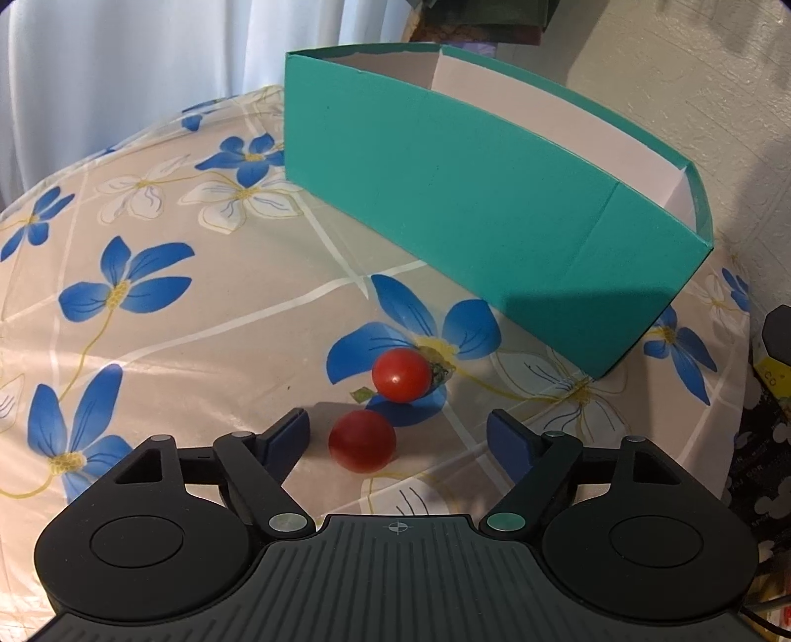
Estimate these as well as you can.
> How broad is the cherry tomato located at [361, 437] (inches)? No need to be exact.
1
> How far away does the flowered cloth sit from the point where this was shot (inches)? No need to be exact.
8
